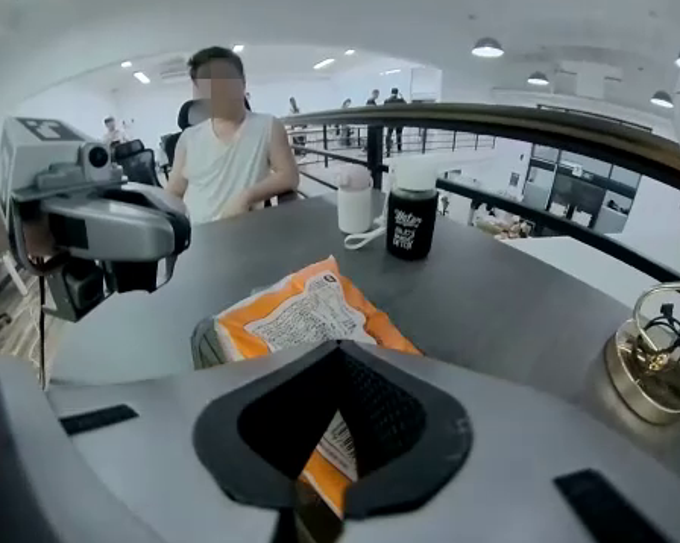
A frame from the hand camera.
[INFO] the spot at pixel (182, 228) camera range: 0.117m
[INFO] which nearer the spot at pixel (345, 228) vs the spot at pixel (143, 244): the spot at pixel (143, 244)
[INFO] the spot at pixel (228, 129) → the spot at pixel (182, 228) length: 0.870m
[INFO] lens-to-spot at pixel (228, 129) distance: 0.728m
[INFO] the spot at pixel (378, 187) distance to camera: 0.927m
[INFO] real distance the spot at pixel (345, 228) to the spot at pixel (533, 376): 0.393m
